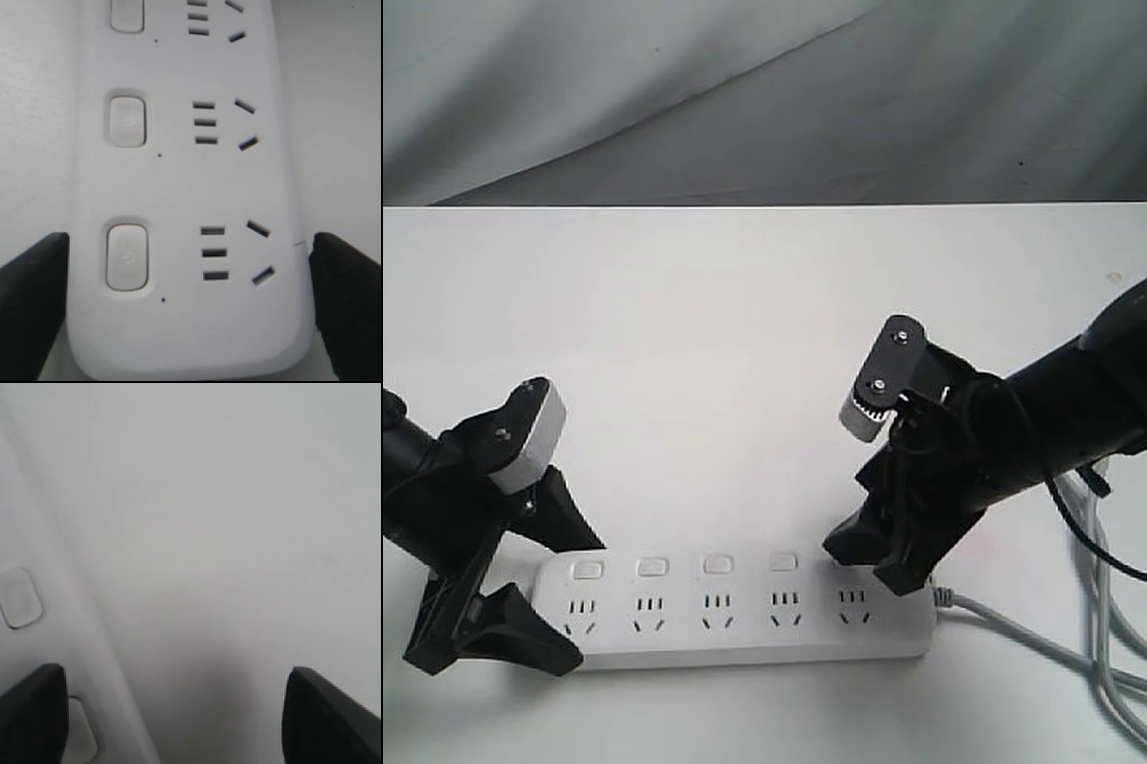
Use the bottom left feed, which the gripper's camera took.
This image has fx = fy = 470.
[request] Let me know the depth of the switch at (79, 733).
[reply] 0.13 meters or so.
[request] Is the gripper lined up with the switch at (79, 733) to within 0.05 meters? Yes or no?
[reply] yes
